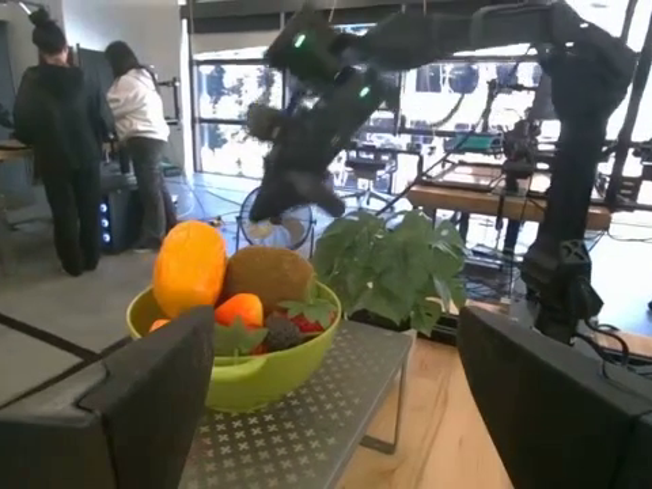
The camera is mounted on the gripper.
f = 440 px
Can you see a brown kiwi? Yes
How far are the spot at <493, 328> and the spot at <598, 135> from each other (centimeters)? 56.1 cm
